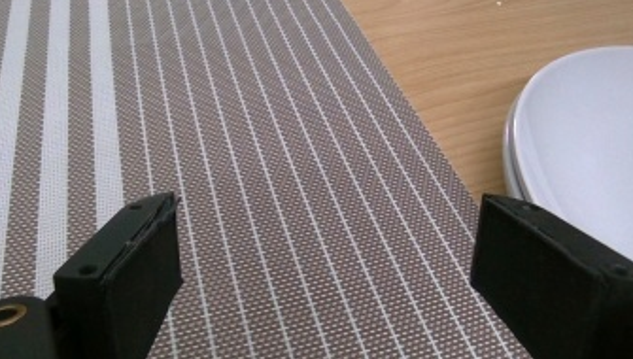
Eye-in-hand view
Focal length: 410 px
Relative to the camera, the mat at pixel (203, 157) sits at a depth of 0.189m.
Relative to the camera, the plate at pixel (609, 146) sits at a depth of 0.216m.
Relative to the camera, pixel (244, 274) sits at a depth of 0.156m.
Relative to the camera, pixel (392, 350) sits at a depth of 0.146m.
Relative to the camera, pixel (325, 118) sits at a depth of 0.215m.
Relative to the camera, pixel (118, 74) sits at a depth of 0.216m.
